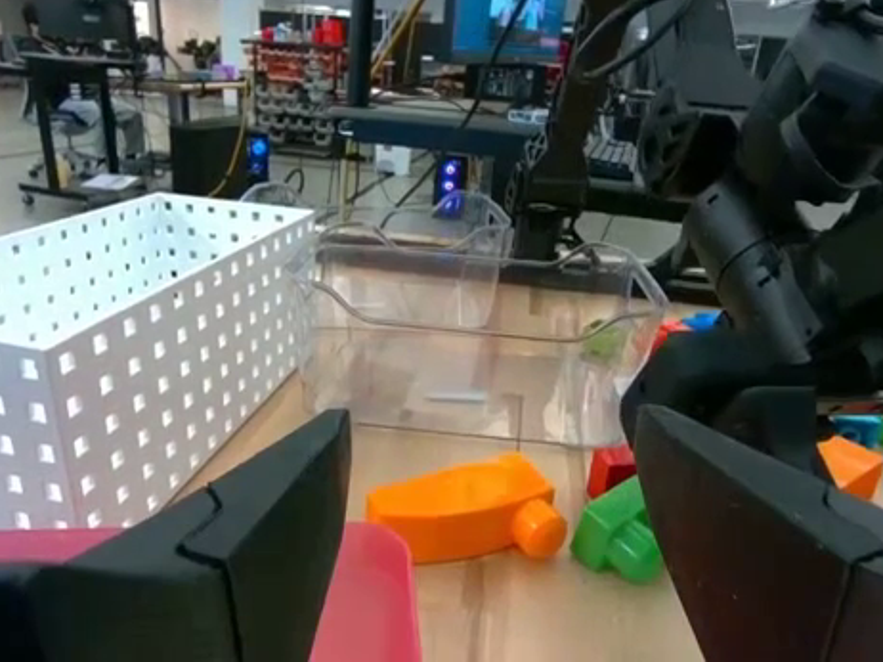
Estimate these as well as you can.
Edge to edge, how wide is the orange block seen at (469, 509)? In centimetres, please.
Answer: 4.7 centimetres
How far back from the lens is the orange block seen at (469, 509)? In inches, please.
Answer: 12.4 inches
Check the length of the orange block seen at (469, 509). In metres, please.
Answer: 0.095 metres
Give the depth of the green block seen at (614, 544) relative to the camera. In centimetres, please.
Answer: 31.1 centimetres
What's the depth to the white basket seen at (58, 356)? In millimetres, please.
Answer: 251 millimetres
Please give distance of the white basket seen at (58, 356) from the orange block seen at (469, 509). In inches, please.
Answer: 7.8 inches
